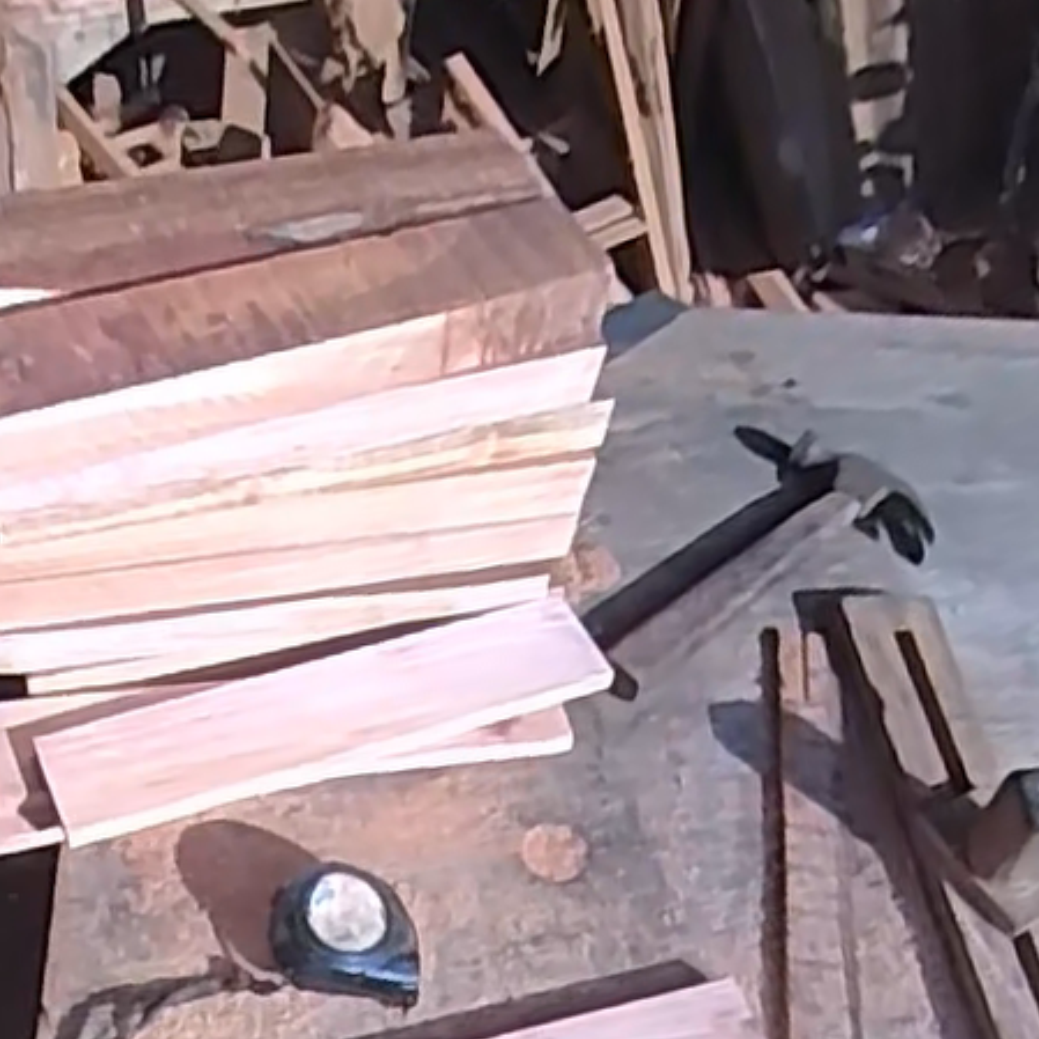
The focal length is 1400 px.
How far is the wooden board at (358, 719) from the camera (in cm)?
71.6
